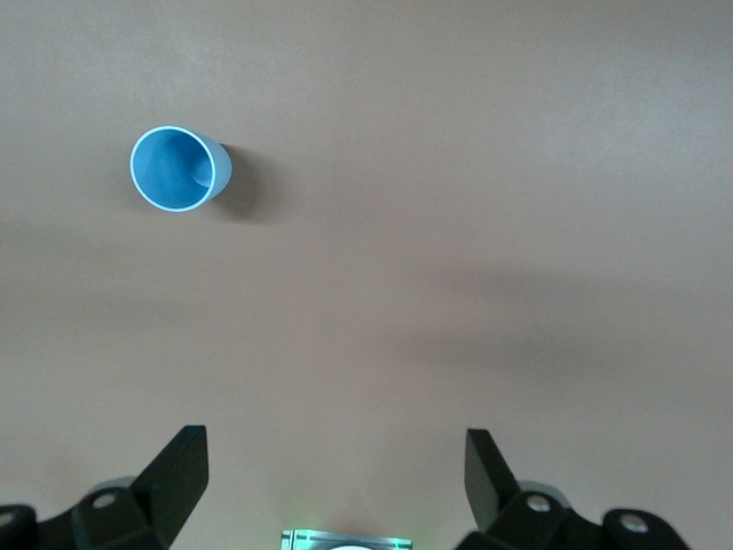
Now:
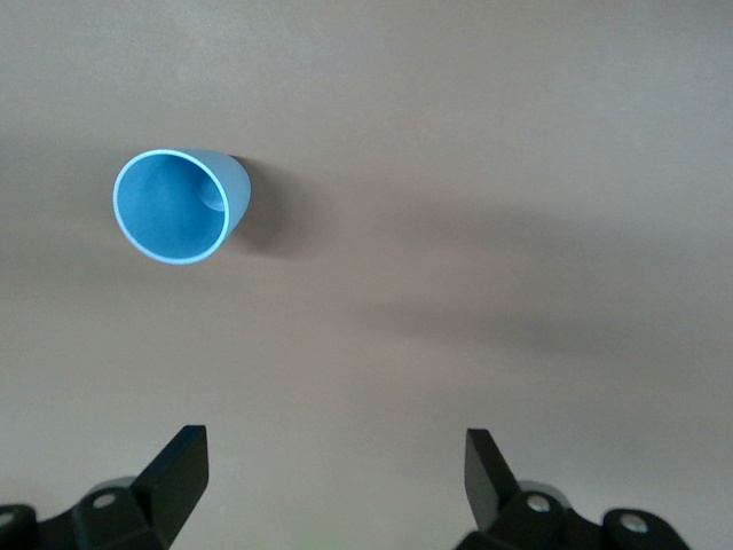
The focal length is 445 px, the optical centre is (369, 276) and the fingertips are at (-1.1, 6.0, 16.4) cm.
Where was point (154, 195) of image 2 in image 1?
[158, 166]
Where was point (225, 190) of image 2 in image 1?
[214, 161]
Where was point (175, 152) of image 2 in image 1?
[180, 129]
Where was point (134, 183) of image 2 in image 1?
[146, 153]
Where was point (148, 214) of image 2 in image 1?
[154, 179]
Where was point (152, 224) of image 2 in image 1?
[157, 186]
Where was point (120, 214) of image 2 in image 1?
[135, 175]
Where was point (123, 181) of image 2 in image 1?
[138, 150]
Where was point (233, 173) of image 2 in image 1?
[218, 150]
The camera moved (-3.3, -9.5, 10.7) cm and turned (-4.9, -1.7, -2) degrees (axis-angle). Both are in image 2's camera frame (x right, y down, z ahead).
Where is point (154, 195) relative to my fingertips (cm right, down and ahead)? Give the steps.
Match in image 1: (158, 166)
Lens distortion: small
Corrected for the turn = (158, 166) rotated by (4.9, 1.7, 2) degrees = (173, 119)
Parallax in y = 119 - 195 = -76 px
Pixels from centre = 119 - 276 = -157 px
Depth = (focal length * move down - pixels from centre * move ahead) / parallax = (445 * (-9.5) - (-157) * 10.7) / (-76) = (-4227.5 - (-1679.9)) / (-76) = -2547.6 / (-76) = 33.5 cm
Right of the camera: about -16.4 cm
Down from the camera: about -6.2 cm
Offset = (right, down, depth) - fingertips = (-16.4, -6.2, 33.5) - (-1.1, 6.0, 16.4) = (-15.3, -12.2, 17.1) cm
Between the fingers? no
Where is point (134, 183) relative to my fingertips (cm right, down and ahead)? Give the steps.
Match in image 1: (146, 153)
Lens distortion: small
Corrected for the turn = (146, 153) rotated by (4.9, 1.7, 2) degrees = (161, 105)
Parallax in y = 105 - 183 = -78 px
Pixels from centre = 105 - 276 = -171 px
Depth = (focal length * move down - pixels from centre * move ahead) / parallax = (445 * (-9.5) - (-171) * 10.7) / (-78) = (-4227.5 - (-1829.7)) / (-78) = -2397.8 / (-78) = 30.7 cm
Right of the camera = (x - centre x) * depth / focal length = (134 - 369) * 30.7 / 445 = -16.2 cm
Down from the camera = (y - centre y) * depth / focal length = (183 - 276) * 30.7 / 445 = -6.4 cm
Offset = (right, down, depth) - fingertips = (-16.2, -6.4, 30.7) - (-1.1, 6.0, 16.4) = (-15.1, -12.4, 14.3) cm
Between the fingers? no
